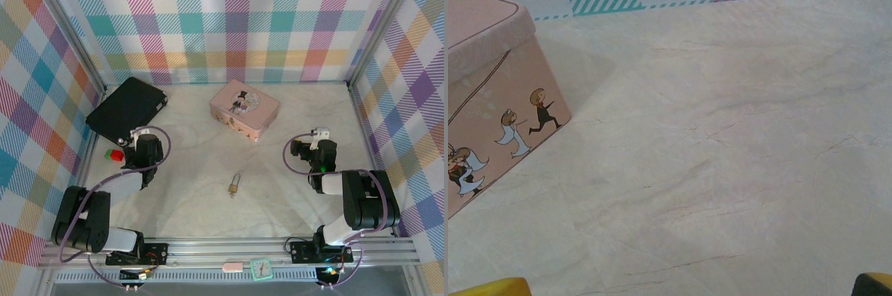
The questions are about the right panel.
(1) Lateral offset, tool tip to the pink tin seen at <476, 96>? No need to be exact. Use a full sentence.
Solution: Lining my fingers up with the pink tin seen at <476, 96> takes a sideways move of 13 centimeters to the left.
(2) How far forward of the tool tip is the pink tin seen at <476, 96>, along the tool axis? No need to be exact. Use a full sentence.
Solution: Depth-wise, along the approach, the pink tin seen at <476, 96> lies in front of the fingers by 12 centimeters.
